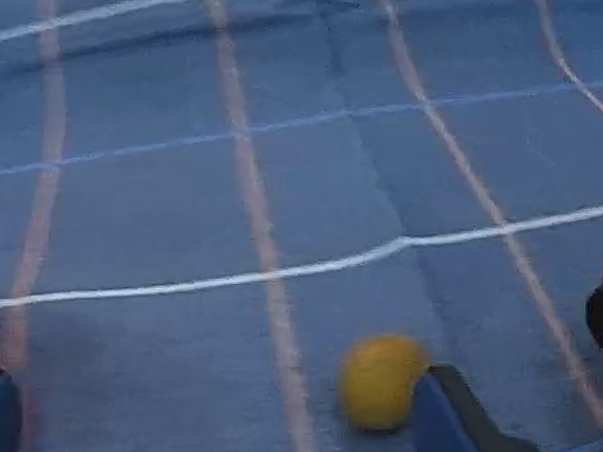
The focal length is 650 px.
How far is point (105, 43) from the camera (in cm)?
33.1
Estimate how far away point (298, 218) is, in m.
0.25
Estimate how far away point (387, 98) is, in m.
0.30
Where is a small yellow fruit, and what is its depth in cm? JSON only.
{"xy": [383, 365], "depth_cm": 16.7}
